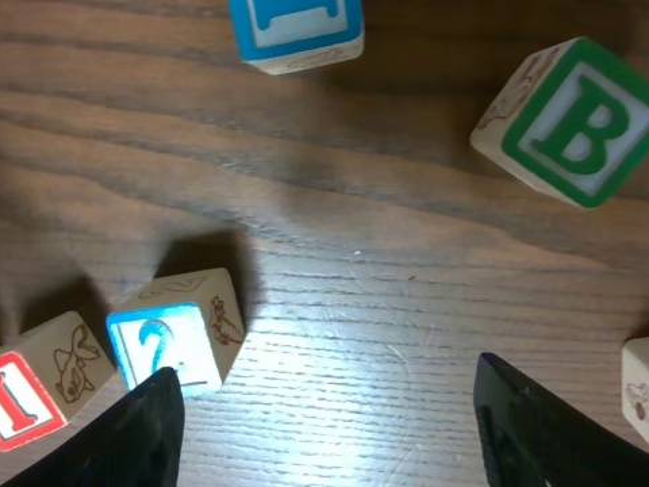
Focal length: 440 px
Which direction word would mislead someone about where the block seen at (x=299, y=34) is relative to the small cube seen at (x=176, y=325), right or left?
Left.
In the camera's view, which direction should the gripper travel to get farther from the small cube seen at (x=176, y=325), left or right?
Right.
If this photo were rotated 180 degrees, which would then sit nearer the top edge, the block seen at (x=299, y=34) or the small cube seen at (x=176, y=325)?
The small cube.
